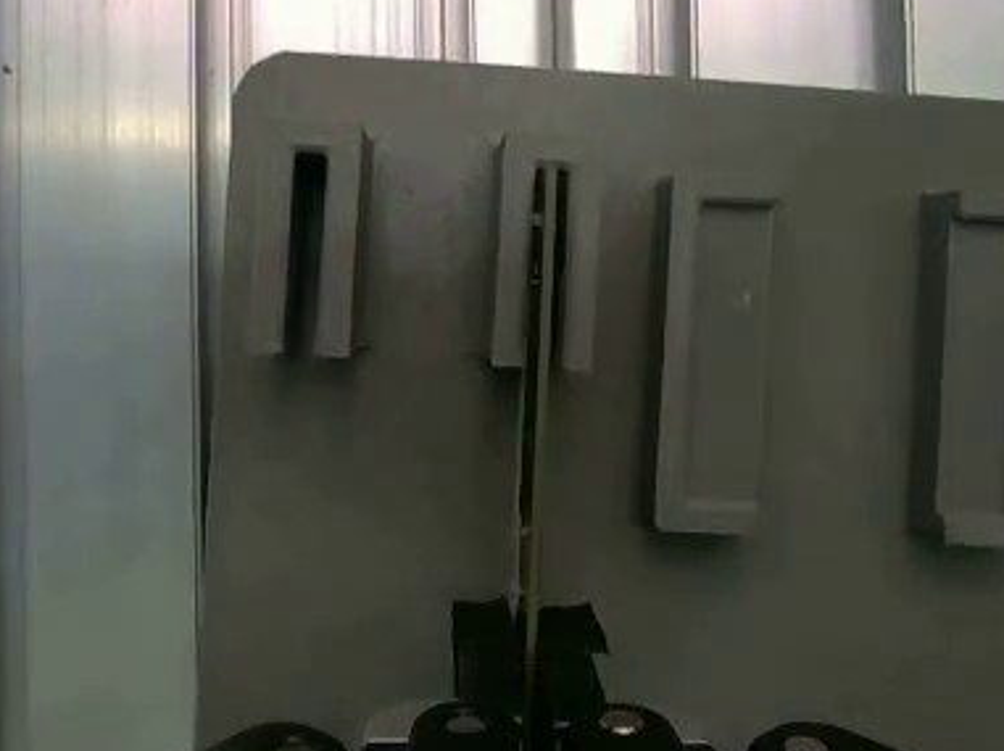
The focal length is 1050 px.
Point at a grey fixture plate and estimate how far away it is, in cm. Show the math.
Pixel: (870, 488)
Opposite edges: (744, 739), (791, 90)
Size in the image = sqrt((791 - 744)^2 + (739 - 90)^2) = 651 px
Actual size: about 11.1 cm
Distance from the camera = focal length * actual size / size in the image = 1050 * 11.1 / 651 = 17.9 cm
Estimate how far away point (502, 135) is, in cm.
17.6
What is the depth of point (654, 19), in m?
0.189
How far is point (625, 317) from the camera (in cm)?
17.5
